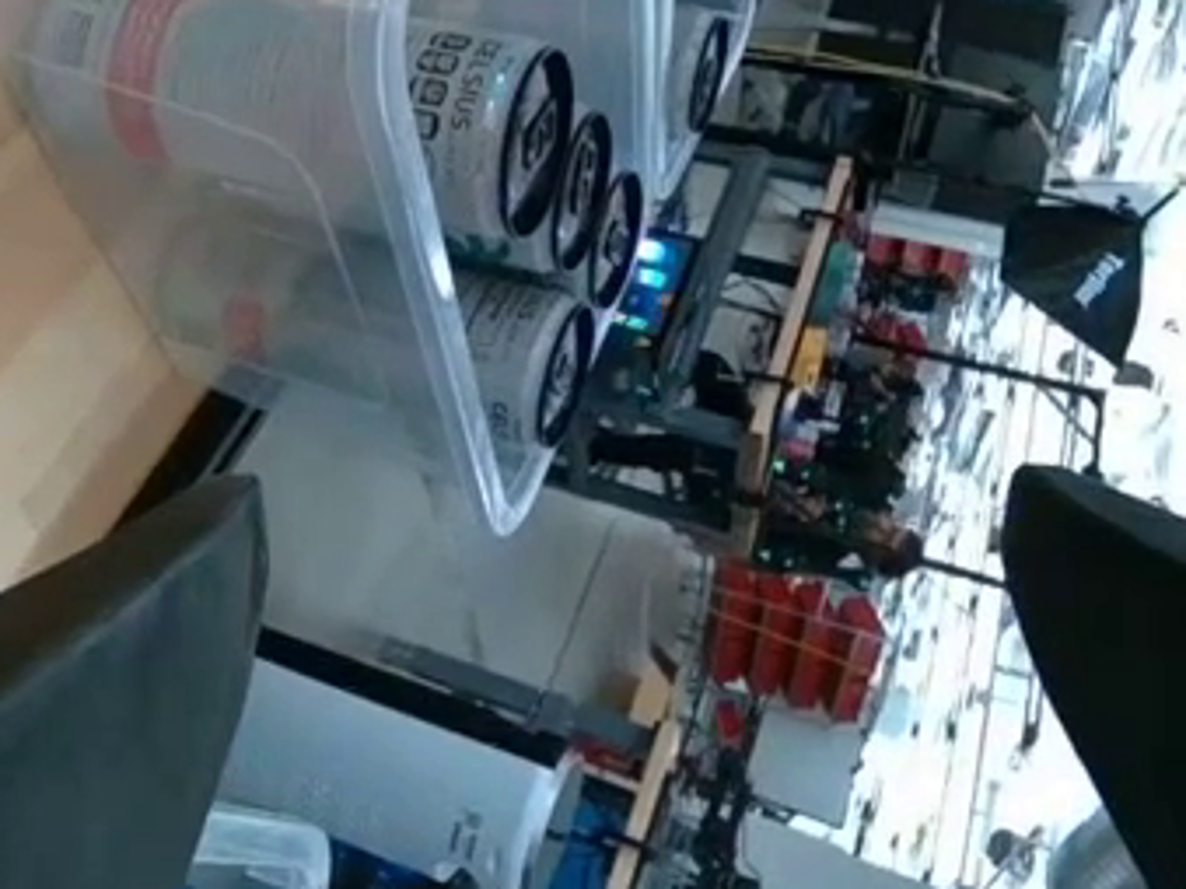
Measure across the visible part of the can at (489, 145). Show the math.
True span ≈ 5.5 cm
Opposite edges: (489, 33), (489, 243)
Span in pixels = 243 - 33 = 210 px
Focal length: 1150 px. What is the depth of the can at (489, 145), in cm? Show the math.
Distance from the camera = focal length * true span / span in pixels = 1150 * 5.5 / 210 = 30.1 cm
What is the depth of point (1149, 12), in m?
4.848
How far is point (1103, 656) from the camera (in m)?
0.090
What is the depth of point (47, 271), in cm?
37.4
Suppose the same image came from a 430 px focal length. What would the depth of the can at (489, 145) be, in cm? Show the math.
Distance from the camera = focal length * true span / span in pixels = 430 * 5.5 / 210 = 11.3 cm
